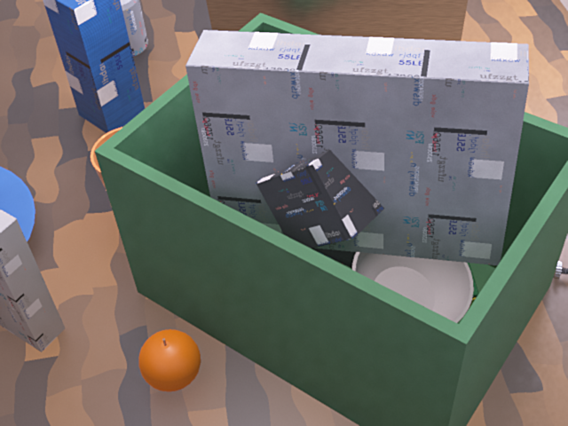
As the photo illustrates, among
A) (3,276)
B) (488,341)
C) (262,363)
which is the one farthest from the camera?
(262,363)

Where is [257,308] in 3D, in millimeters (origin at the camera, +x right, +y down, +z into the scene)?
(-25, 89, 752)

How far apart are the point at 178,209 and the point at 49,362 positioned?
0.259 meters

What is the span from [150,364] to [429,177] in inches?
13.00

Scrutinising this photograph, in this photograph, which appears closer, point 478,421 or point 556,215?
point 556,215

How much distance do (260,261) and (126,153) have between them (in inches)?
7.06

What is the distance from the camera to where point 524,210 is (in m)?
0.817

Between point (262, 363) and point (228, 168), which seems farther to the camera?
point (262, 363)

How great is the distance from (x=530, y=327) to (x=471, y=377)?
0.667ft

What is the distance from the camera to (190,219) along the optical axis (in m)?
0.718

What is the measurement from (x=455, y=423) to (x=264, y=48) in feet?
1.203

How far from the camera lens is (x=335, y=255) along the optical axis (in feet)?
2.841

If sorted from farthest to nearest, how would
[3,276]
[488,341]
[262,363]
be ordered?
[262,363]
[3,276]
[488,341]

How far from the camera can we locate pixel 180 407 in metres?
0.807

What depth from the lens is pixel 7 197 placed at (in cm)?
100.0

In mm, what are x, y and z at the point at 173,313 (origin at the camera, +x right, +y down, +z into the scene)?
(-122, 111, 885)

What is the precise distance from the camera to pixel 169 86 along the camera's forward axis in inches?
45.36

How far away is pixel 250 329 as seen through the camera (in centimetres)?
79.2

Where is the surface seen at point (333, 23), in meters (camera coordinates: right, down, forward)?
(0.062, -0.238, 1.007)

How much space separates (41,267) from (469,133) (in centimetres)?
54.5

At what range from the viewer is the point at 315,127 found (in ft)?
2.145

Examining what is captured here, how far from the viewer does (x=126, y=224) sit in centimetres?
80.8
